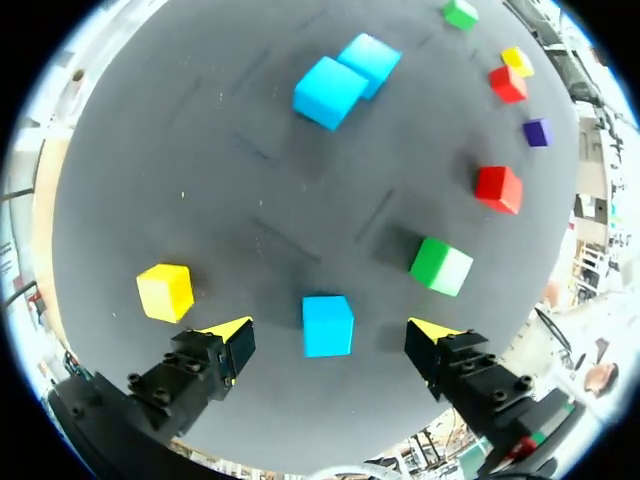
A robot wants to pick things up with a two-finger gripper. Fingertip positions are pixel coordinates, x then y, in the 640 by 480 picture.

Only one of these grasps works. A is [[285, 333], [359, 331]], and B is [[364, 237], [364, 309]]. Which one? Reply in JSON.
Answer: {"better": "A", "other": "slips"}

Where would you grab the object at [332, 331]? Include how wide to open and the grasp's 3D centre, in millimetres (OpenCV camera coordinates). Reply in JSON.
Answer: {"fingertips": [[287, 320], [360, 316]], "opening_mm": 52, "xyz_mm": [-3, 52, 139]}

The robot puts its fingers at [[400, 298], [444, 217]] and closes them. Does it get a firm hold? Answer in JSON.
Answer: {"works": true}

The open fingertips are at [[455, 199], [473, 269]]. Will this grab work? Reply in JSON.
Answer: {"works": false, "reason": "misses"}

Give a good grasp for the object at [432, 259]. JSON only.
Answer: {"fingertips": [[414, 210], [446, 303]]}

